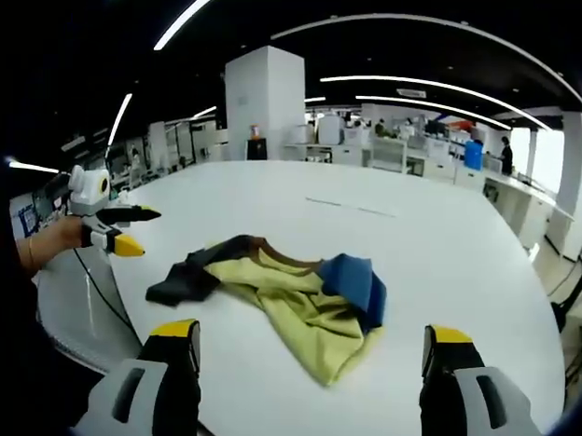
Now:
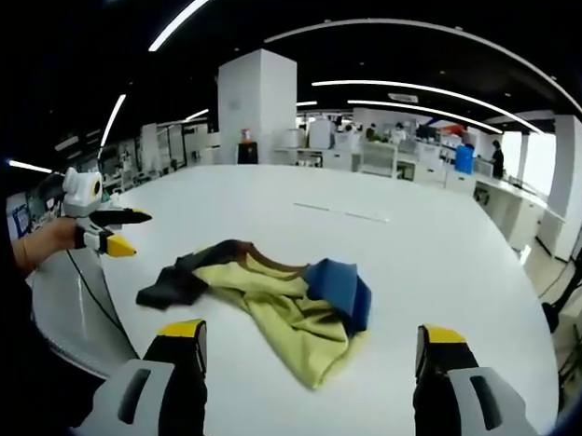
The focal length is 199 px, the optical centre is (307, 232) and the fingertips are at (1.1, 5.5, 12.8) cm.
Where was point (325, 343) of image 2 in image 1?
[341, 339]
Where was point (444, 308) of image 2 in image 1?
[455, 305]
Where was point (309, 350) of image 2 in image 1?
[324, 347]
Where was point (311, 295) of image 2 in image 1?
[327, 291]
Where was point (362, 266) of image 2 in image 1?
[376, 261]
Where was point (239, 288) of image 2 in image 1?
[251, 284]
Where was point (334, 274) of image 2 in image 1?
[349, 270]
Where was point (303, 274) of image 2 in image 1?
[317, 269]
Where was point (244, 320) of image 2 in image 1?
[257, 317]
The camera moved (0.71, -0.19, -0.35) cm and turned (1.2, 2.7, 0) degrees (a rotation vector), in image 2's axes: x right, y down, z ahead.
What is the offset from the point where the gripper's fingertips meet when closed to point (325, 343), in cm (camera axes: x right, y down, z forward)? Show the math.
Same point in image 1: (341, 339)
Lens distortion: too large to triangulate
Depth ≈ 19.8 cm
Right of the camera ≈ 2.1 cm
Down from the camera ≈ 12.5 cm
From the fingertips = (right, down, depth) − fingertips = (2.1, 12.5, 19.8) − (1.1, 5.5, 12.8) = (1.0, 7.0, 7.0) cm
Between the fingers? no
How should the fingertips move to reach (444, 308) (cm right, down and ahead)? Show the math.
Same point in image 1: (455, 305)
Lens distortion: too large to triangulate
Depth ≈ 24.2 cm
Right of the camera ≈ 21.7 cm
Down from the camera ≈ 12.1 cm
From the fingertips = (right, down, depth) − fingertips = (21.7, 12.1, 24.2) − (1.1, 5.5, 12.8) = (20.6, 6.6, 11.4) cm
Between the fingers? no
